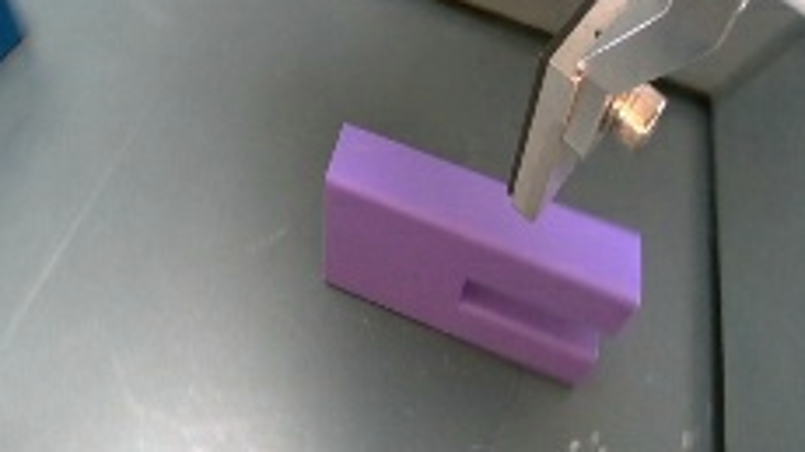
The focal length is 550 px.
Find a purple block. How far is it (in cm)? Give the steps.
Location: (442, 247)
Edge pixels: (326, 202), (626, 317)
Size in the image = √((626 − 326)² + (317 − 202)²) = 321 px
True size ≈ 9.8 cm
Depth = focal length × true size ÷ size in the image = 550 × 9.8 ÷ 321 = 16.8 cm
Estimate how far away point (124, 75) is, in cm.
25.3
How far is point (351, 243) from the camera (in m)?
0.190
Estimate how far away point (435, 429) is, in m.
0.191
